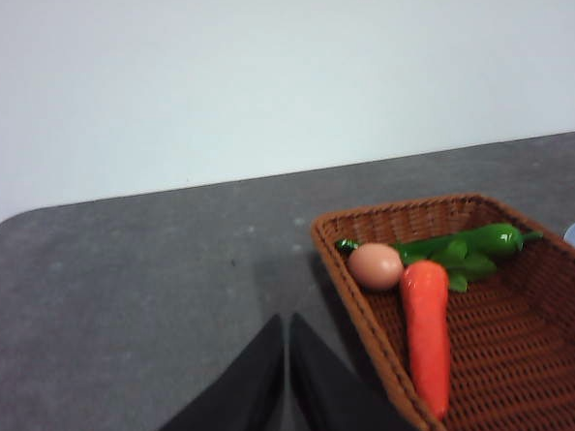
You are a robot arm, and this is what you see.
Give me the range from the camera to point [155, 65].
a. 65.5 cm
b. 41.6 cm
a.
Give me the range from the camera to point [510, 338].
a. 154.8 cm
b. 33.8 cm
c. 56.1 cm
d. 93.2 cm
b.
Give me the range from the camera to point [448, 177].
a. 216.0 cm
b. 121.7 cm
c. 68.5 cm
d. 38.6 cm
c.
Give me the range from the camera to point [485, 3].
a. 113.7 cm
b. 27.5 cm
c. 70.9 cm
d. 44.2 cm
c.
Give me the range from the camera to point [285, 213].
a. 34.1 cm
b. 18.7 cm
c. 62.0 cm
d. 10.3 cm
c.
Give me the range from the camera to point [411, 25].
a. 70.2 cm
b. 35.6 cm
c. 18.1 cm
d. 138.2 cm
a.
distance from camera to point [57, 213]?
a. 69.5 cm
b. 42.3 cm
a.
